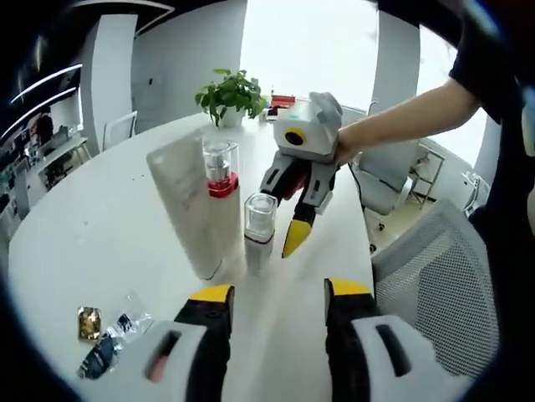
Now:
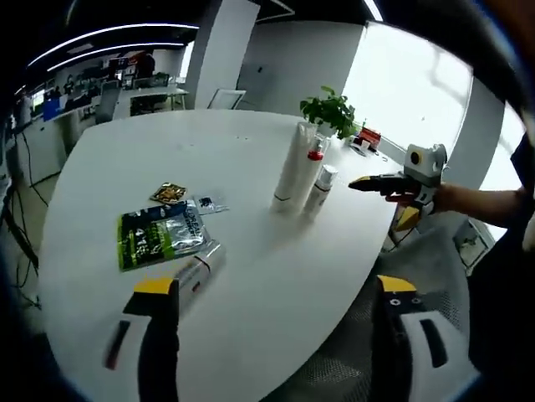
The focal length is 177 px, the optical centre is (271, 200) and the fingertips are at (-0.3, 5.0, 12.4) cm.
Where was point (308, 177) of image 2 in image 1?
[230, 226]
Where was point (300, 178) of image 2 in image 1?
[217, 231]
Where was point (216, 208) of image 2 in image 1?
[139, 328]
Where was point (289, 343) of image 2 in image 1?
out of view
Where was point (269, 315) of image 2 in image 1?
out of view
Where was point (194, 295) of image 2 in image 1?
out of view
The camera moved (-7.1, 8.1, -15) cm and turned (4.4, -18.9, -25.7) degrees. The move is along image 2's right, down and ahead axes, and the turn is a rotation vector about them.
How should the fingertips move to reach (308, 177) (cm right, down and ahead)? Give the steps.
Same point in image 1: (230, 226)
Lens distortion: small
With the camera's turn undone = (230, 226) rotated by (-4.4, 18.9, 25.7) degrees = (277, 231)
Shift in y = 231 - 177 = 54 px
Pixels from centre = 231 - 200 = 31 px
Depth = (focal length * move down - pixels from centre * move ahead) / shift = (177 * 8.1 - 31 * (-15)) / 54 = (1433.7 - (-465)) / 54 = 1898.7 / 54 = 35.2 cm
Right of the camera ~ 7.7 cm
Down from the camera ~ -4.5 cm
Offset = (right, down, depth) - fingertips = (7.7, -4.5, 35.2) - (-0.3, 5.0, 12.4) = (8.0, -9.5, 22.8) cm
Is that point where the fingertips would close? no
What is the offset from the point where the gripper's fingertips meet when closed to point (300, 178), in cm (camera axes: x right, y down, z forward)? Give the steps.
Same point in image 1: (217, 231)
Lens distortion: small
With the camera's turn undone = (217, 231) rotated by (-4.4, 18.9, 25.7) degrees = (264, 230)
Shift in y = 230 - 178 = 52 px
Pixels from centre = 230 - 200 = 30 px
Depth = (focal length * move down - pixels from centre * move ahead) / shift = (177 * 8.1 - 30 * (-15)) / 52 = (1433.7 - (-450)) / 52 = 1883.7 / 52 = 36.2 cm
Right of the camera ~ 6.1 cm
Down from the camera ~ -4.5 cm
Offset = (right, down, depth) - fingertips = (6.1, -4.5, 36.2) - (-0.3, 5.0, 12.4) = (6.4, -9.5, 23.8) cm
Is that point where the fingertips would close? no
